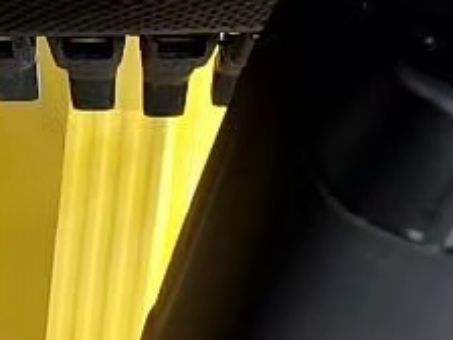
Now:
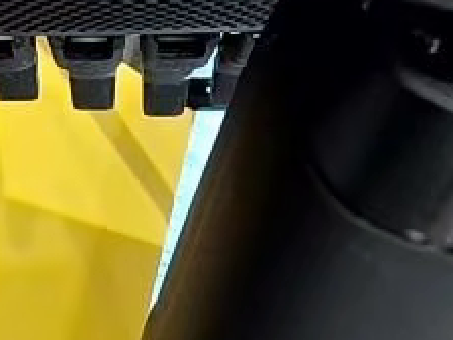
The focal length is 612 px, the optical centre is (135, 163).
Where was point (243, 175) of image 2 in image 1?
on the gripper
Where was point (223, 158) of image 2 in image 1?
on the gripper
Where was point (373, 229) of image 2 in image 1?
on the gripper
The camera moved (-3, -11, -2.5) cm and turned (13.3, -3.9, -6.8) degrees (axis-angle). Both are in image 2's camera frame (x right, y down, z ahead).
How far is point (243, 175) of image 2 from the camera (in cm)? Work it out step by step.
In image 1: it moves with the camera, so can't triangulate
Depth by eye ≈ 6.9 cm
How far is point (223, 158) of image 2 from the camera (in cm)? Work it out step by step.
In image 1: it moves with the camera, so can't triangulate
Depth by eye ≈ 7.3 cm
